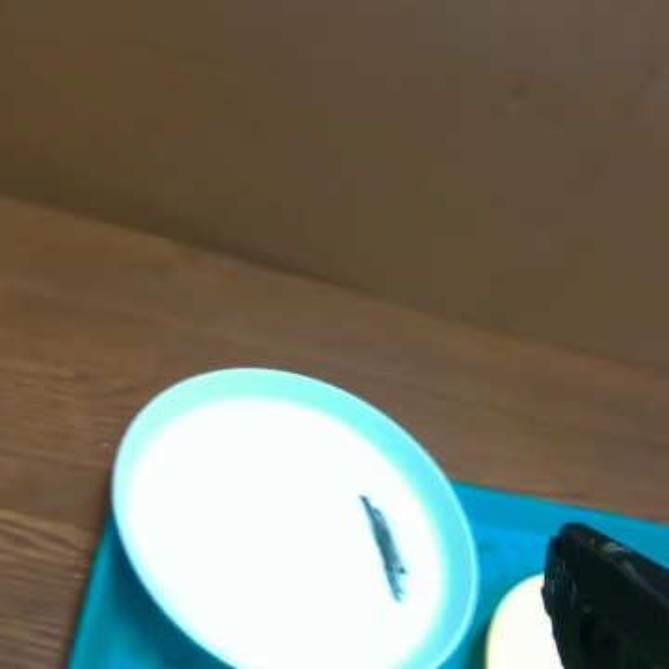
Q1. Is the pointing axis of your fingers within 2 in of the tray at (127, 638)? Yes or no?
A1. No.

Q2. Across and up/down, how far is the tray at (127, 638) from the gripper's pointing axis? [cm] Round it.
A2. Left 5 cm; down 15 cm.

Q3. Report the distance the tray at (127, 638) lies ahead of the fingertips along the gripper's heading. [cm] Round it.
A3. About 10 cm.

